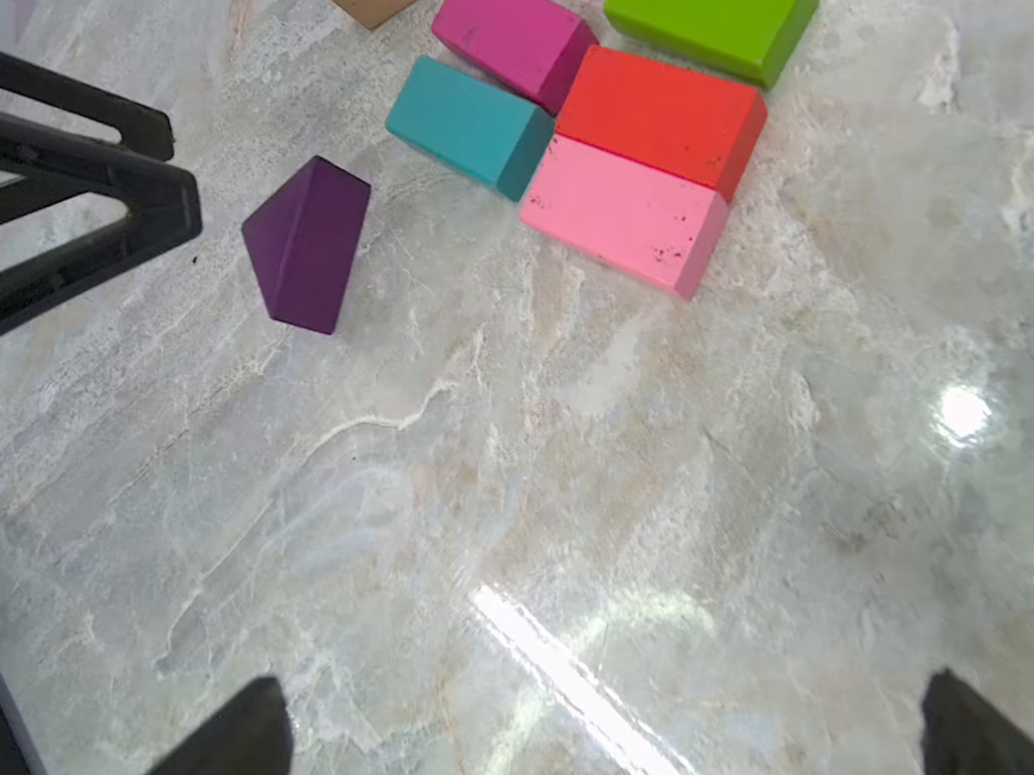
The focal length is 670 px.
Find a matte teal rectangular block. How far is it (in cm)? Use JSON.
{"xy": [455, 116], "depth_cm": 23.5}
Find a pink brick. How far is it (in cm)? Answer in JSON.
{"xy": [634, 216], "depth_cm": 19.9}
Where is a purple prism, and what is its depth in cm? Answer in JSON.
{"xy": [303, 228], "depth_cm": 24.0}
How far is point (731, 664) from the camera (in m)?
0.178
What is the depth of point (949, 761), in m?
0.088
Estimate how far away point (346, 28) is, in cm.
29.2
